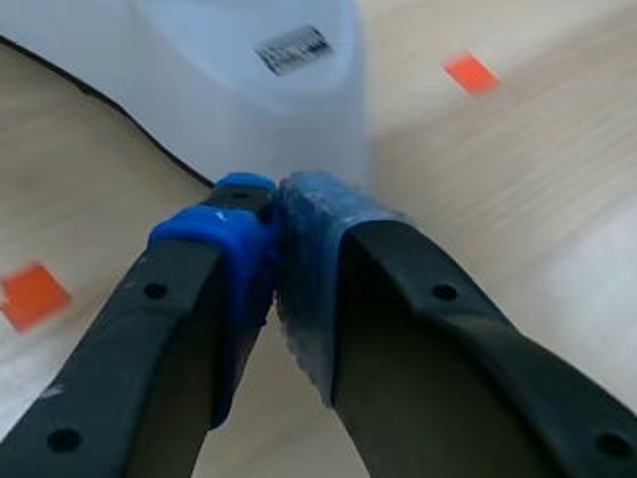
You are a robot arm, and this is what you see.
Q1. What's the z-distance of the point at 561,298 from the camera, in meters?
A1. 0.290m.

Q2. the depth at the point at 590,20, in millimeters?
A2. 397mm.

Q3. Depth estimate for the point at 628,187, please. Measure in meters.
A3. 0.332m.

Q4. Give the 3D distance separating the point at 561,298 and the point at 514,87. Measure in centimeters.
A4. 10.8cm.

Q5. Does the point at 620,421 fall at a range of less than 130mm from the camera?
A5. Yes.

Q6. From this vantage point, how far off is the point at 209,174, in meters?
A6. 0.256m.

